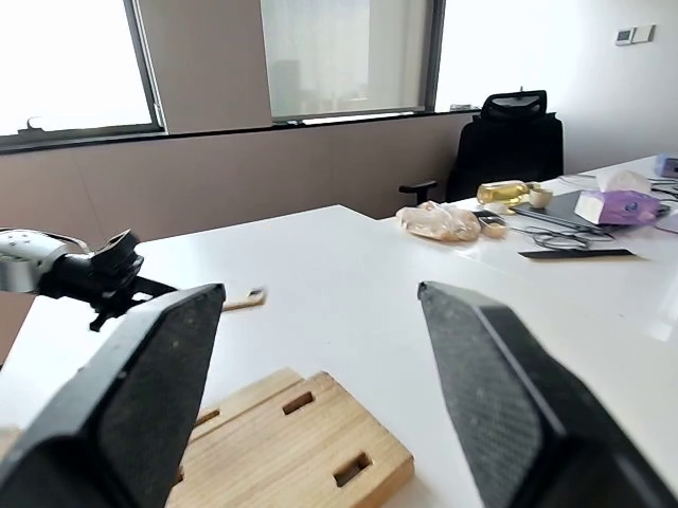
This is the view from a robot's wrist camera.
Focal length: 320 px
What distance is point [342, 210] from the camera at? Roughly 37.1 in.
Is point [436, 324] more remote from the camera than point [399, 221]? No.
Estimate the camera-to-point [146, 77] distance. Roughly 48.5 in.
